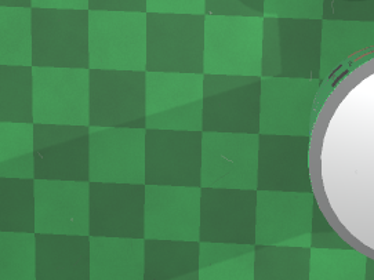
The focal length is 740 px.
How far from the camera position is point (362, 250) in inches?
9.51

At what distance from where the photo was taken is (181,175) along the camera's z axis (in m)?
0.359

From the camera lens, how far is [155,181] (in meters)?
0.361

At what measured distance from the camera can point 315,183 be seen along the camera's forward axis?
241 mm

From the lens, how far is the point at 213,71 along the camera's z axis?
1.147 ft

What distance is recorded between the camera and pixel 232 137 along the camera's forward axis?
0.352 m

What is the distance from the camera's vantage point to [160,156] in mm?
359

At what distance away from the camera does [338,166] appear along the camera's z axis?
0.775 feet
